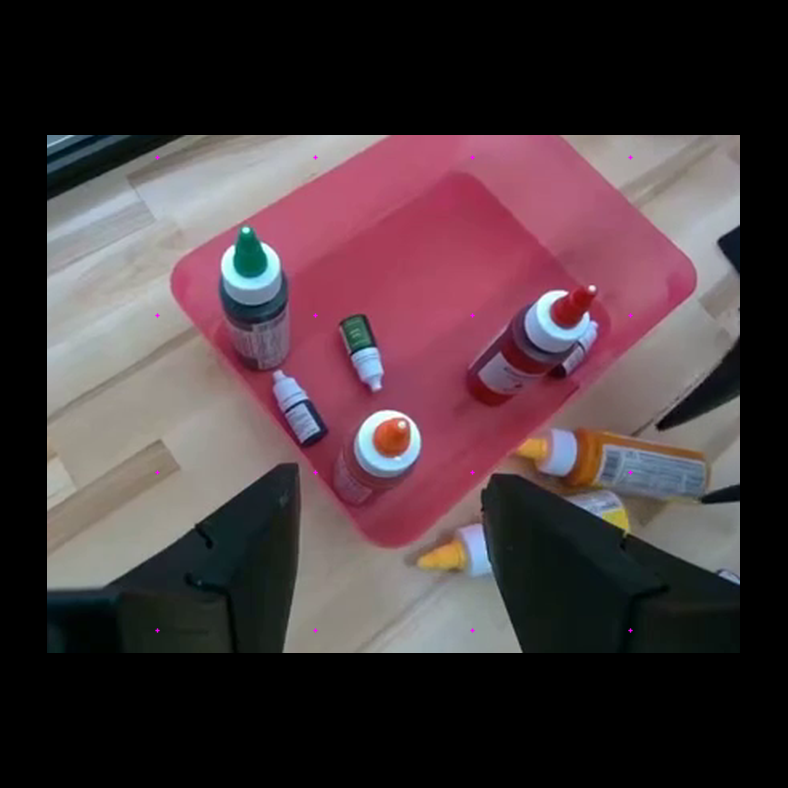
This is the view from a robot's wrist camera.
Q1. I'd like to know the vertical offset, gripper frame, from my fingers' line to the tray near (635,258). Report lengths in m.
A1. 0.027 m up

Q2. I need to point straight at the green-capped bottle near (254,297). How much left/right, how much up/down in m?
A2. 0.055 m to the left, 0.018 m up

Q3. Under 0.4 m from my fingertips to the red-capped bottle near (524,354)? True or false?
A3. true

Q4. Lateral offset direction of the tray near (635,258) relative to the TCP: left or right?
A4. right

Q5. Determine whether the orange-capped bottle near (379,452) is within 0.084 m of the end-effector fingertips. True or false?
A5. false

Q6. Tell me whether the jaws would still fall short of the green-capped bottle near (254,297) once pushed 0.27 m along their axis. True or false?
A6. false

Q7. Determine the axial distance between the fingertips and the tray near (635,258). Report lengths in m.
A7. 0.244 m

